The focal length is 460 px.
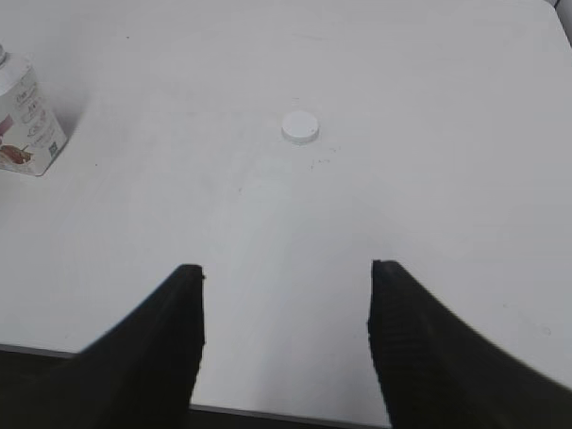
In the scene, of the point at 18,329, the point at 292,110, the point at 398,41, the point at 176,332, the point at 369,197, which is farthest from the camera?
the point at 398,41

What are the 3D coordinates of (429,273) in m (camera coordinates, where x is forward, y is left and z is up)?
(0.387, -0.120, -0.050)

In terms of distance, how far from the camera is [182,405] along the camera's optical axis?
0.102 meters

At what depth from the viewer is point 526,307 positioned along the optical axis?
1.216ft

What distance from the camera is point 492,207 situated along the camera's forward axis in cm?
42.7

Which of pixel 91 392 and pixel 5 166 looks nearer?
pixel 91 392

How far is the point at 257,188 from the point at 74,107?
0.224 metres

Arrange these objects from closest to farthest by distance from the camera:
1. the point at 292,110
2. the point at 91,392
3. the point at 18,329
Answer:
the point at 91,392 < the point at 18,329 < the point at 292,110

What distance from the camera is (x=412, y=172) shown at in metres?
0.451

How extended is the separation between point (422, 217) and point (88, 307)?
0.953 feet

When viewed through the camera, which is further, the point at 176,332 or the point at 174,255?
the point at 174,255

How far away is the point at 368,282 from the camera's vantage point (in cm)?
38.1

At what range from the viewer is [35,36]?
567mm

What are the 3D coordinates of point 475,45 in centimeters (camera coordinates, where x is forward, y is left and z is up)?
(57.3, -23.6, 21.1)

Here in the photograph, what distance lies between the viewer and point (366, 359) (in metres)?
0.345

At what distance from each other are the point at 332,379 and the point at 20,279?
0.258m

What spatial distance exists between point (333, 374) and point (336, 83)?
32.7cm

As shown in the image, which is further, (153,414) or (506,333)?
(506,333)

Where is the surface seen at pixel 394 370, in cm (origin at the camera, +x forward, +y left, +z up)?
(10.3, -2.4, -3.4)

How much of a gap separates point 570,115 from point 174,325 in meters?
0.542

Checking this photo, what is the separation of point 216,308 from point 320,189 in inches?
5.83

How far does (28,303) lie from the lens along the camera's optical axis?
1.206ft

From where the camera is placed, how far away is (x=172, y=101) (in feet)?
1.656
